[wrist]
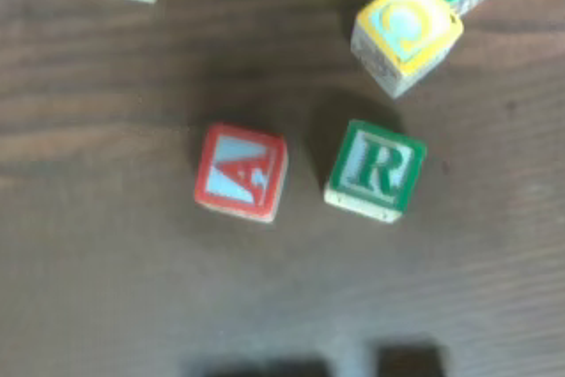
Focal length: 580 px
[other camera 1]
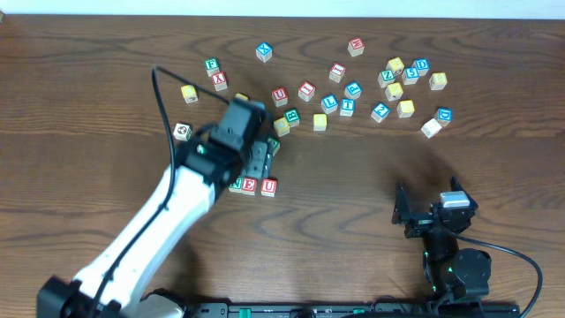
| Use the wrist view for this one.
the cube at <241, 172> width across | 3.1 centimetres |
